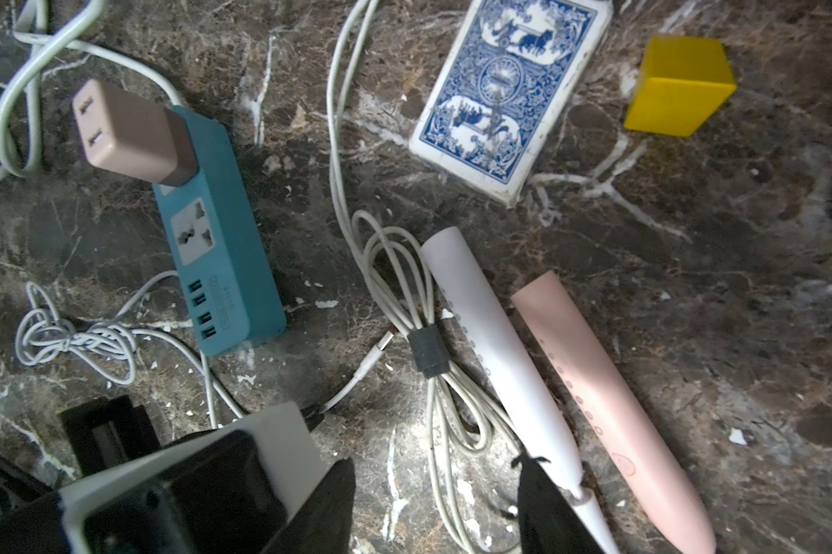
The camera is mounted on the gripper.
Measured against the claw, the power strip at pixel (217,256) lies left.
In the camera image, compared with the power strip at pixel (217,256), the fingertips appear lower.
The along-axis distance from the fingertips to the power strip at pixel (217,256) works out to 13.4cm.
